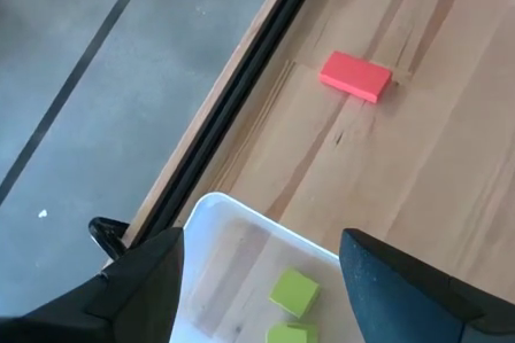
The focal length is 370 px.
Query: Pushing a blind up over this picture from the bottom, which disappears first: the yellow-green block @ (x=294, y=291) or the red block @ (x=351, y=73)?
Result: the yellow-green block
Query: Treating the image as a 2D array with row 0 at the bottom, is the red block @ (x=351, y=73) in a higher-numbered row than the yellow-green block @ (x=294, y=291)?
Result: yes
